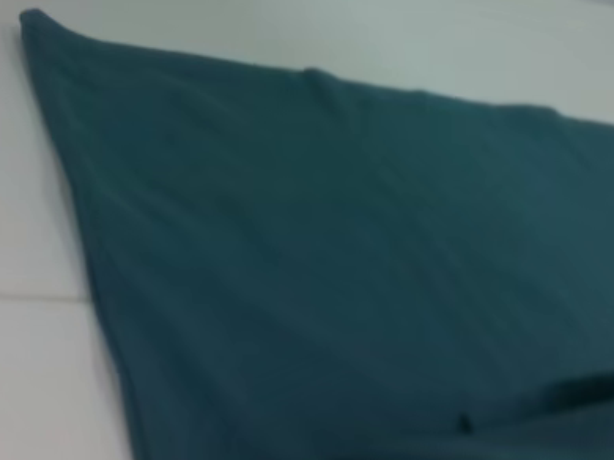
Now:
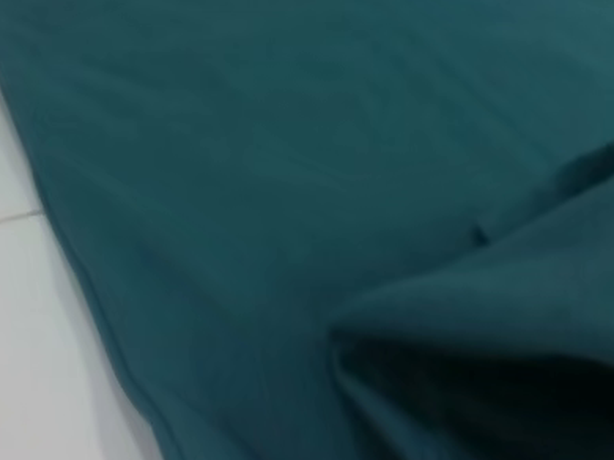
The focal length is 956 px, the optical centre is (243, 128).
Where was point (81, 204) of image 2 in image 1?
[126, 304]
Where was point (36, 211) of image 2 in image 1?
[85, 300]
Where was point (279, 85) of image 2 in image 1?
[304, 249]
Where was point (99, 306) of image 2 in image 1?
[133, 398]
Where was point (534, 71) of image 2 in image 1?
[519, 299]
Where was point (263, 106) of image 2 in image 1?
[289, 263]
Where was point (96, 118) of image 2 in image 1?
[147, 233]
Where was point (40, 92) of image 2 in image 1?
[101, 196]
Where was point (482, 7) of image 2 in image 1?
[482, 230]
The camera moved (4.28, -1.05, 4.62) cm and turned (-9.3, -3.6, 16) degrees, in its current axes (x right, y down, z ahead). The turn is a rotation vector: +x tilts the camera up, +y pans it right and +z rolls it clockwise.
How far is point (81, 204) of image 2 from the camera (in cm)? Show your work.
In image 1: (126, 304)
Lens distortion: small
Without the rotation = (126, 304) rotated by (9.3, 3.6, -16) degrees = (218, 165)
Parallax in x = 218 - 81 = 137 px
Pixels from centre = 218 - 243 = -25 px
Depth = (focal length · move right - pixels from centre · move ahead) / parallax = (956 · 4.28 - (-25) · 4.62) / 137 = (4091.68 - (-115.5)) / 137 = 4207.18 / 137 = 30.7 cm
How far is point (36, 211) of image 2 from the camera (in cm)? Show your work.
In image 1: (85, 300)
Lens distortion: small
Without the rotation = (85, 300) rotated by (9.3, 3.6, -16) degrees = (179, 172)
Parallax in x = 179 - 36 = 143 px
Pixels from centre = 179 - 243 = -64 px
Depth = (focal length · move right - pixels from centre · move ahead) / parallax = (956 · 4.28 - (-64) · 4.62) / 143 = (4091.68 - (-295.68)) / 143 = 4387.36 / 143 = 30.7 cm
